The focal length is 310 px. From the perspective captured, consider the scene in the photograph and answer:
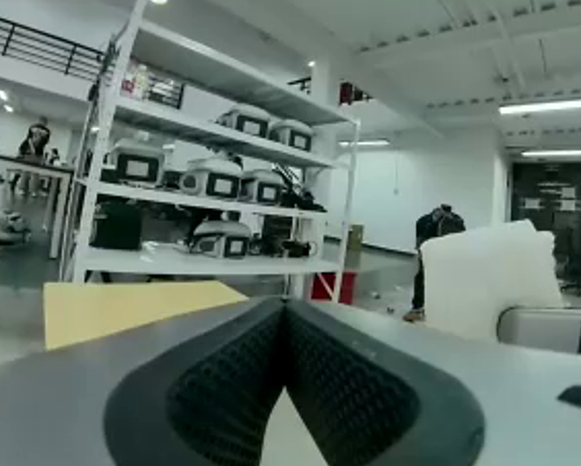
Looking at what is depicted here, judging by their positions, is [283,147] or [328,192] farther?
[328,192]

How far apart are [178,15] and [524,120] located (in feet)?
21.77

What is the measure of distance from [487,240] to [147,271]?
5.213 feet

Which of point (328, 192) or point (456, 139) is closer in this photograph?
point (328, 192)

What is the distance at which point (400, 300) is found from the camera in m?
3.82

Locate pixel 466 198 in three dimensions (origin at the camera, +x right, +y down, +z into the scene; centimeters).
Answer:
(301.3, -47.0, 496.9)

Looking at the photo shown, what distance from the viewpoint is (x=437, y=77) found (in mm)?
3430

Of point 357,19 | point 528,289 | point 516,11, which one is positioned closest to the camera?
point 528,289

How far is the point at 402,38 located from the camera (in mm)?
2637

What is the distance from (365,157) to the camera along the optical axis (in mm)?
6151

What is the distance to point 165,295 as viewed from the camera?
3.123ft

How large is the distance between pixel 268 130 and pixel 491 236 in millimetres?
2178

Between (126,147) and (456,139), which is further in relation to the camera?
(456,139)

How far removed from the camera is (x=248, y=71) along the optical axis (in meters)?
1.68

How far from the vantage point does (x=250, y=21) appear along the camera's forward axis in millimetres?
2308

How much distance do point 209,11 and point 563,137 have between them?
7215 millimetres

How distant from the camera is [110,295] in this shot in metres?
0.85

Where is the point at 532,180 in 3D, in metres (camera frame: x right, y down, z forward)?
(4.946, -0.816, 5.448)

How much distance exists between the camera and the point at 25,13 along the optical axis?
13.642 ft

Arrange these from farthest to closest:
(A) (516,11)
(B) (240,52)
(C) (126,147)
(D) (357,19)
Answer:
(B) (240,52), (D) (357,19), (A) (516,11), (C) (126,147)

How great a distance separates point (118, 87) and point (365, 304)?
326.0 centimetres

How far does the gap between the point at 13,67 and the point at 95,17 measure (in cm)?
214.0

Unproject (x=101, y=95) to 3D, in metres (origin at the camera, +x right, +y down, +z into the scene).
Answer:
(-1.060, -0.716, 1.439)
